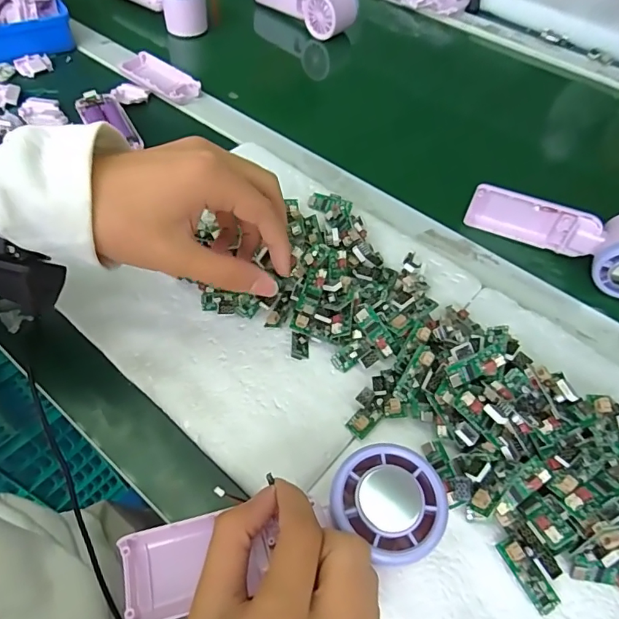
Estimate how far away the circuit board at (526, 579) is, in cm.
25.5
